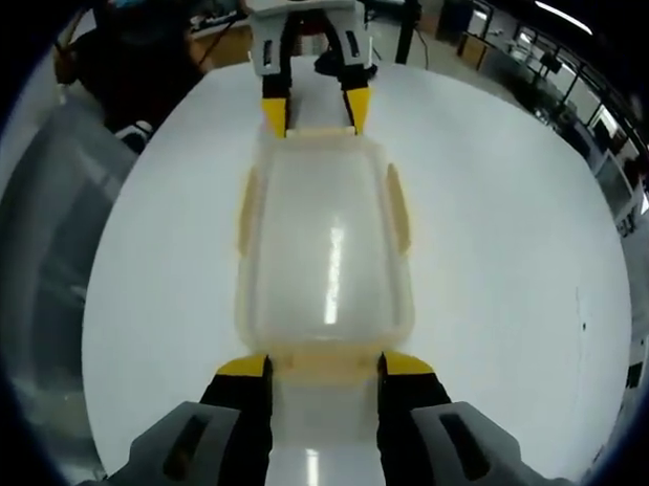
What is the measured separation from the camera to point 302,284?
0.453ft

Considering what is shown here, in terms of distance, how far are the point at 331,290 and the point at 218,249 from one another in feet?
0.284

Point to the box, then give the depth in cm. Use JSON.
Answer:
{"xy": [323, 248], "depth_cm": 14.8}

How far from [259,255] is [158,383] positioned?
0.131 m

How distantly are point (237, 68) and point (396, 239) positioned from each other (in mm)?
428

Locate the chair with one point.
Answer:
[38,264]

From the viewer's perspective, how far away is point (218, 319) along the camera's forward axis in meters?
0.129

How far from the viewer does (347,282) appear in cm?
13.9

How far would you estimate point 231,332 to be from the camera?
12.6cm

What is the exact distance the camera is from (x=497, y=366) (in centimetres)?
11.2

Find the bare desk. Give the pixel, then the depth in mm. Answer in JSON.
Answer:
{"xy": [510, 274], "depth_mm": 143}

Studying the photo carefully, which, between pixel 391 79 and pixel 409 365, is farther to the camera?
pixel 391 79

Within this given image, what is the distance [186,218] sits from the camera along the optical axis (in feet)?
0.528

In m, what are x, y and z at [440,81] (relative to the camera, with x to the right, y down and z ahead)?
(0.224, -0.316, 0.300)

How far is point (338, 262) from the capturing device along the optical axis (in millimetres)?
144

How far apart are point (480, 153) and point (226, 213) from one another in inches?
11.18

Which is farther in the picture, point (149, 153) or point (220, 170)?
point (149, 153)

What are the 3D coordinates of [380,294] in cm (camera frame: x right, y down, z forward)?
(3.5, 3.3, 13.5)

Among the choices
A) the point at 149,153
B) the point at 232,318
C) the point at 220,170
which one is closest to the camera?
the point at 232,318

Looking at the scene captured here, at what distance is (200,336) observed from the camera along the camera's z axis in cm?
12.3

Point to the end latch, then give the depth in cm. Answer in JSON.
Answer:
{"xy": [323, 358], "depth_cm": 11.2}
